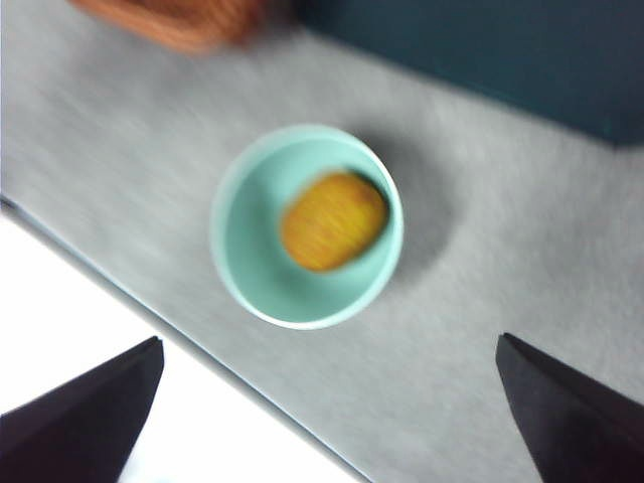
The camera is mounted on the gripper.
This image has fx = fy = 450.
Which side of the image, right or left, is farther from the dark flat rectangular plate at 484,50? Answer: Left
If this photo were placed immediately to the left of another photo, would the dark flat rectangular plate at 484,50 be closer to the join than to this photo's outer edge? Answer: Yes
